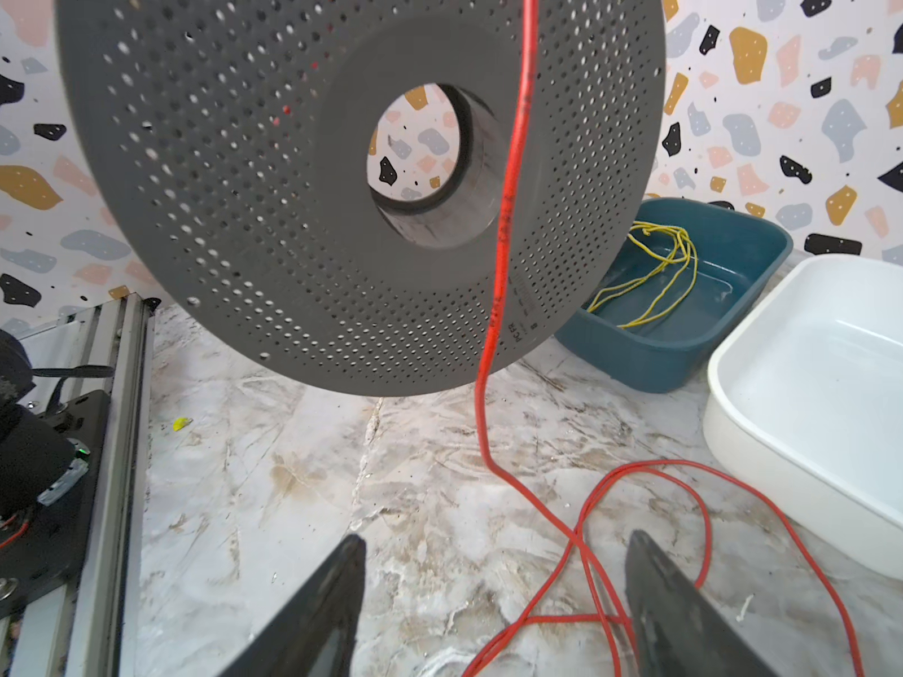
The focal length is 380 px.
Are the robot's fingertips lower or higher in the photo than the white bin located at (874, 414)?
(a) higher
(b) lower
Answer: b
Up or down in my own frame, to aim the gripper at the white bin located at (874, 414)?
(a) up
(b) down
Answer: b
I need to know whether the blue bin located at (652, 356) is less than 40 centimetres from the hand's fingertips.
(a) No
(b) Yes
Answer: b
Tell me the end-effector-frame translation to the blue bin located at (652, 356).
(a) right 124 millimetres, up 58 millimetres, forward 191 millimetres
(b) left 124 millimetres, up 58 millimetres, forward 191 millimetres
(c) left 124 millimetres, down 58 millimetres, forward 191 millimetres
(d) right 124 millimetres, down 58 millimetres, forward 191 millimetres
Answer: d
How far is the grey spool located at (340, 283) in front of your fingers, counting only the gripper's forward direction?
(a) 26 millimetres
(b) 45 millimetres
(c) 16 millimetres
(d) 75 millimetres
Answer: d
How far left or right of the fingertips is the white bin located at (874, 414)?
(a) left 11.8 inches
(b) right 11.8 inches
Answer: b
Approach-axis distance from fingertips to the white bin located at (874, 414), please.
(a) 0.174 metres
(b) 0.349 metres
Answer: a
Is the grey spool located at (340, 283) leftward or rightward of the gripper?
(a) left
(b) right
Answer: a
